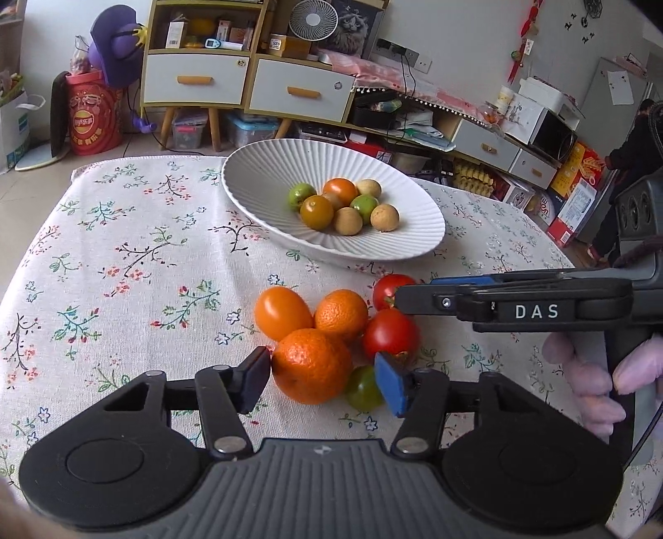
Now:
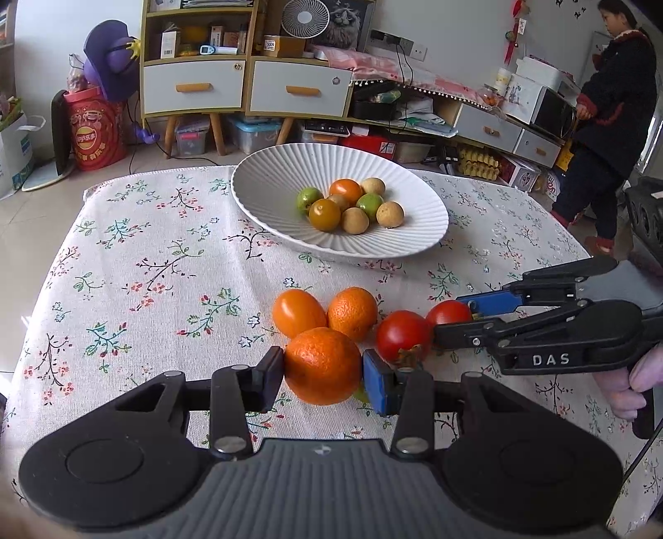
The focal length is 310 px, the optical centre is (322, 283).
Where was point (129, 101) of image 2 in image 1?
[129, 88]
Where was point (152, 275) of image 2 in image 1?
[131, 261]
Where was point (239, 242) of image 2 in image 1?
[224, 234]
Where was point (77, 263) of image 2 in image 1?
[56, 242]
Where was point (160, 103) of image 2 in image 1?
[160, 93]
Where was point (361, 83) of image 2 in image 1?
[363, 90]
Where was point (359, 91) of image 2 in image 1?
[360, 97]
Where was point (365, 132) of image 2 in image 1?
[362, 139]
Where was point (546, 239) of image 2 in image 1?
[540, 256]
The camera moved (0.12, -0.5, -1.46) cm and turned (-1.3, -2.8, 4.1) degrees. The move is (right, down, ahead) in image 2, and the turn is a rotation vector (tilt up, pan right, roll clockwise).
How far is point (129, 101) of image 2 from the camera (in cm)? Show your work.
Same point in image 1: (129, 88)
Lens distortion: too large to triangulate
Estimated depth ~ 92.2 cm
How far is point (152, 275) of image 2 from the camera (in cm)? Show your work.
Same point in image 1: (131, 261)
Lens distortion: too large to triangulate
Estimated depth ~ 22.0 cm
